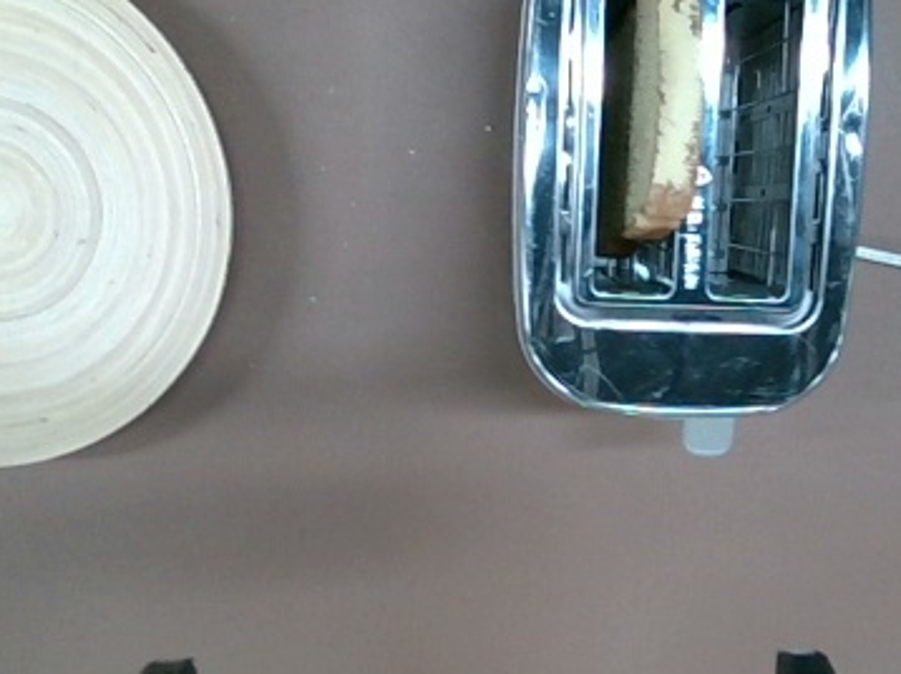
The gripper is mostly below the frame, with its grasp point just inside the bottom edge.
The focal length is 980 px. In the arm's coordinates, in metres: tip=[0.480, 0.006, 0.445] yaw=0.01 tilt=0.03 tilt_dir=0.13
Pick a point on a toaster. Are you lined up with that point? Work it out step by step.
Toaster: at (690, 101)
Spot straight below the gripper: (506, 333)
Error right in the picture ≈ 0.076 m
Error up in the picture ≈ 0.119 m
Picture right, in the arm's axes = (cos(yaw), sin(yaw)) = (cos(0.01), sin(0.01)) = (1.000, 0.010)
Picture up, in the arm's axes = (-sin(yaw), cos(yaw)) = (-0.010, 1.000)
Move = error right · picture right + error up · picture up = 0.076 · (1.000, 0.010) + 0.119 · (-0.010, 1.000) = (0.075, 0.120) m
Target = tip + move = (0.480, 0.006) + (0.075, 0.120) = (0.555, 0.126) m
Distance to move = √(0.075² + 0.120²) = 0.142 m
Lined up (within 0.02 m)? 0.142 ≥ 0.02, so no
